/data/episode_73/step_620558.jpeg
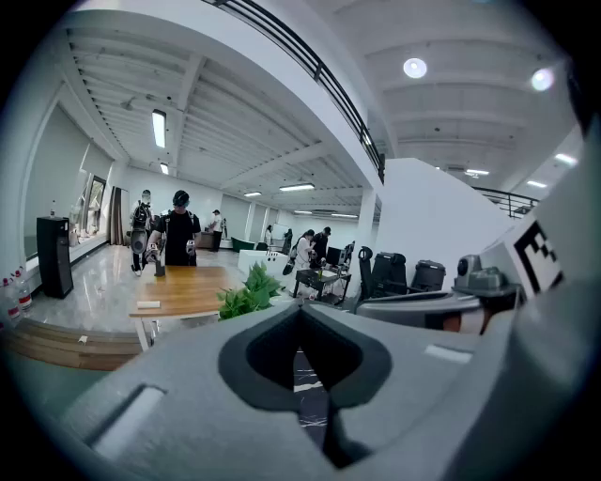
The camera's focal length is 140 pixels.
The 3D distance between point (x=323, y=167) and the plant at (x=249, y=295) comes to 312 cm.
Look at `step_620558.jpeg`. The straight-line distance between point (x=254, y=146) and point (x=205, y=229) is 443 cm.
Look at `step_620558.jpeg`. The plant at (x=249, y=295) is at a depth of 45 cm.
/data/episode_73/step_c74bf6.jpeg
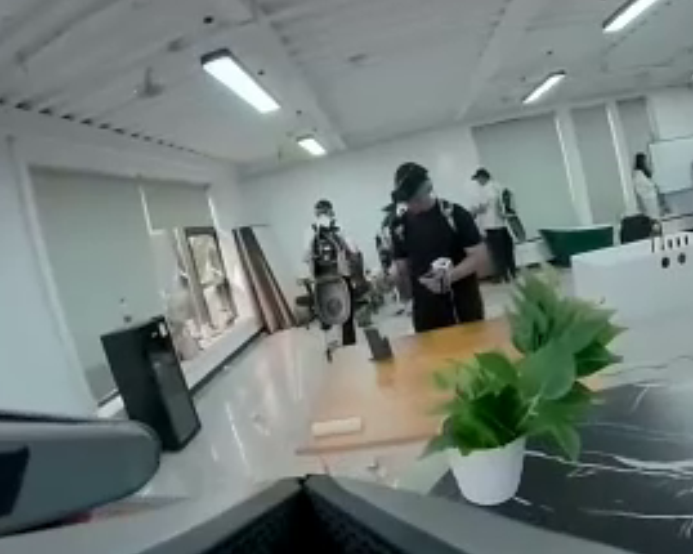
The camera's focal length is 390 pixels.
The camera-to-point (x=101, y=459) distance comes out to 12 cm.
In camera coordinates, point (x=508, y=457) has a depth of 42 cm.
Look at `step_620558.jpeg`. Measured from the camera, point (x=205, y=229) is 525 cm away.
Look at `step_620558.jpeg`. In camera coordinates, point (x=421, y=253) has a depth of 279 cm.
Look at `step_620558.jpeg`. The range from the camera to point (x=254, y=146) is 239 cm.
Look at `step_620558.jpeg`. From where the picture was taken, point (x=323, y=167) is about 293 cm away.
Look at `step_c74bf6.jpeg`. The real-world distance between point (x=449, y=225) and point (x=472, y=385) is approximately 169 cm.
